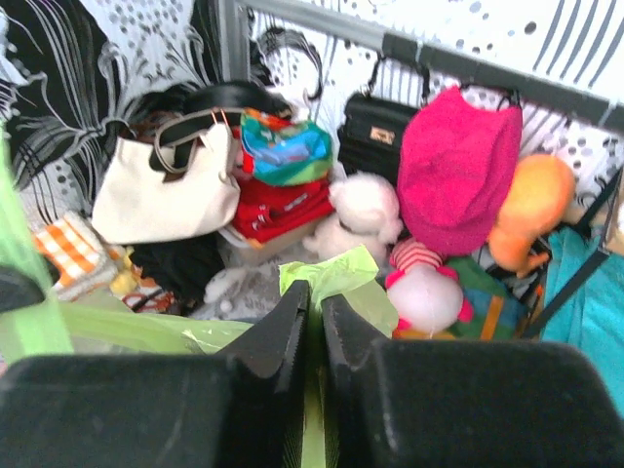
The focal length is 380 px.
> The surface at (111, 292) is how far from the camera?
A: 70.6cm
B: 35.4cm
A
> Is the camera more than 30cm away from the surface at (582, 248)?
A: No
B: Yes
B
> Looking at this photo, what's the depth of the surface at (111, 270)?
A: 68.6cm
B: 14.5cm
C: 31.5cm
A
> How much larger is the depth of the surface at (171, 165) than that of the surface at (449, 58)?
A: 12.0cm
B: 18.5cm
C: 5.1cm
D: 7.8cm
B
